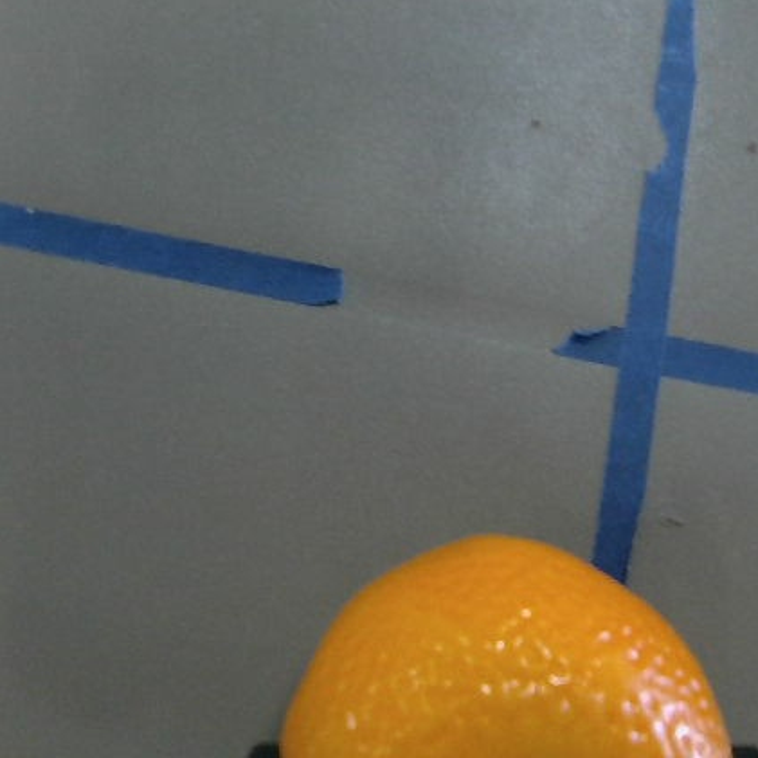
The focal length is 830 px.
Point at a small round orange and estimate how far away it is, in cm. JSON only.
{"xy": [496, 649], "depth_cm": 13.5}
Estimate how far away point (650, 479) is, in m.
0.190
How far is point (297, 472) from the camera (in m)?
0.186
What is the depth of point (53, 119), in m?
0.201
